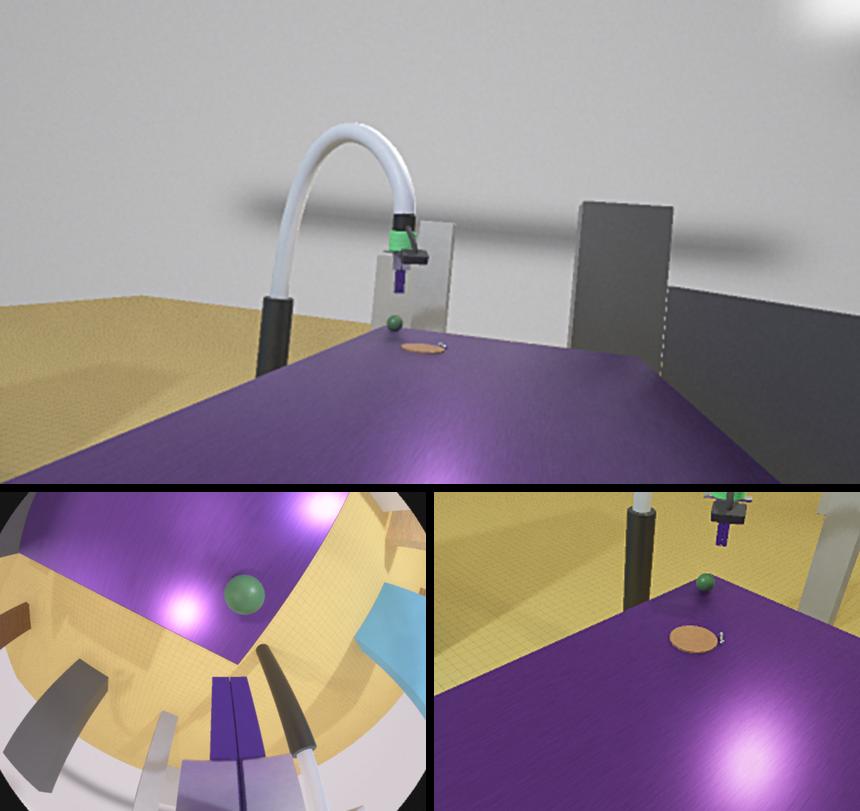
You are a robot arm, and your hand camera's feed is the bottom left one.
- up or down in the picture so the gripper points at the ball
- Direction: up.
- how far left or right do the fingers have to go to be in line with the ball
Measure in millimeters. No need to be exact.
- Estimate: 15 mm right.
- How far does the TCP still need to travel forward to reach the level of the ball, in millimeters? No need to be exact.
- 47 mm from the fingertips.
